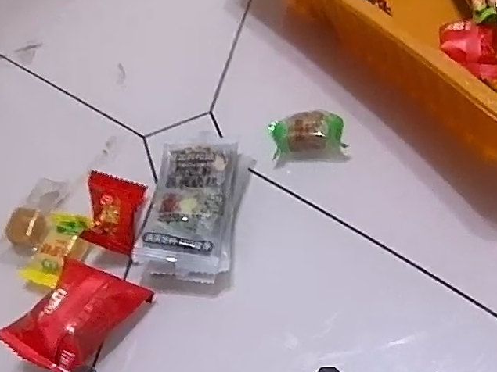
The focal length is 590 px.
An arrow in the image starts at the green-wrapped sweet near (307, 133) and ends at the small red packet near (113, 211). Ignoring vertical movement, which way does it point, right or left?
Left.
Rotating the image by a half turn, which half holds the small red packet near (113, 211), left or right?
Right.
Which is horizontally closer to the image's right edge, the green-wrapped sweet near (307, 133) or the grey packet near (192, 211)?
The green-wrapped sweet.
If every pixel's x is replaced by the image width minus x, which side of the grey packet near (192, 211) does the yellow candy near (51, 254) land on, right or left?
Right.
